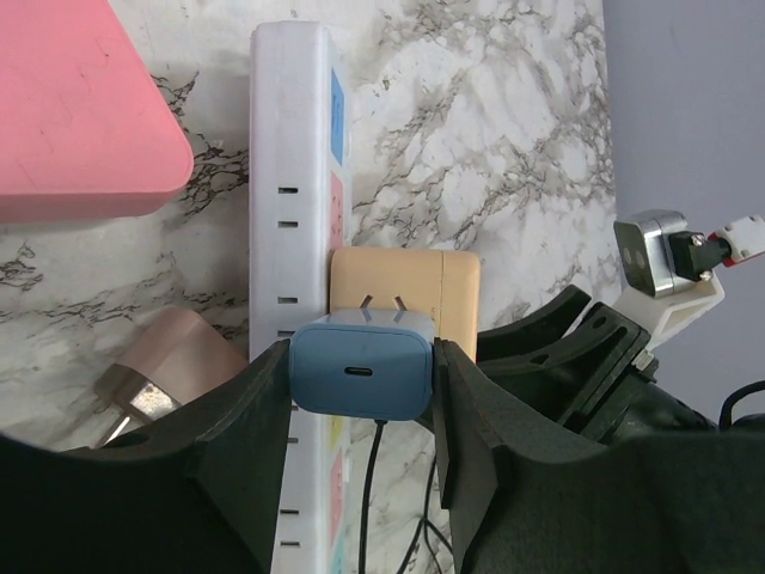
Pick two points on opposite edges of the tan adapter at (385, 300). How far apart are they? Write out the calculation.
True span ≈ 5.7 cm
Edge pixels: (330, 297), (478, 306)
Span in pixels = √((478 − 330)² + (306 − 297)²) = 148 px
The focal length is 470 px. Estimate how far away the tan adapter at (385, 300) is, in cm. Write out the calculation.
Distance from the camera = focal length × true span / span in pixels = 470 × 5.7 / 148 = 18.1 cm
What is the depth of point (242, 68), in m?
0.228
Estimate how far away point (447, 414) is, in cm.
11.3
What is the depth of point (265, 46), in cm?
17.3
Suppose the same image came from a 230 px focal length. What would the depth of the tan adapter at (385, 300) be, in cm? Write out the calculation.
Distance from the camera = focal length × true span / span in pixels = 230 × 5.7 / 148 = 8.9 cm
